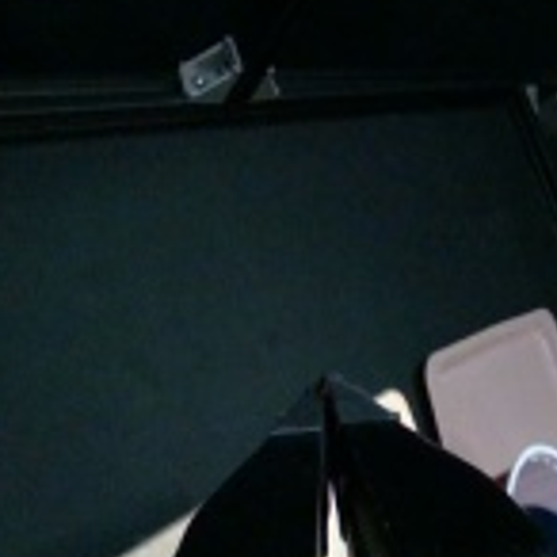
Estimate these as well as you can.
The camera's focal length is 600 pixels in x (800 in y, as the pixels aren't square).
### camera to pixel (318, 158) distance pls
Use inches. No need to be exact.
19 inches

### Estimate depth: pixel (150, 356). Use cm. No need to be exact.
35 centimeters

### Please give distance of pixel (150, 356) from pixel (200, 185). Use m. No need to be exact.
0.11 meters

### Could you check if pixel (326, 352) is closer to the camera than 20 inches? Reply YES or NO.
YES

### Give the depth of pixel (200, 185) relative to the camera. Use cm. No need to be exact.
42 centimeters

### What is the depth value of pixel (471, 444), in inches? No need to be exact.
19 inches

